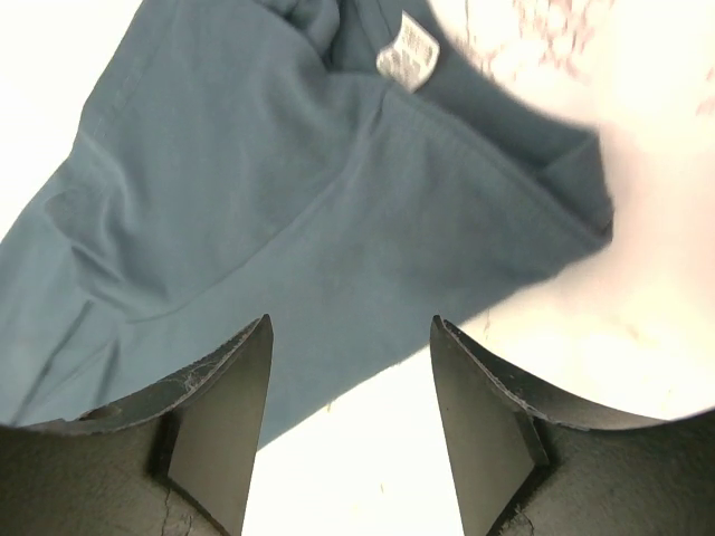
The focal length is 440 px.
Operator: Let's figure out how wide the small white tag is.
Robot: Approximately 1.0 inches.
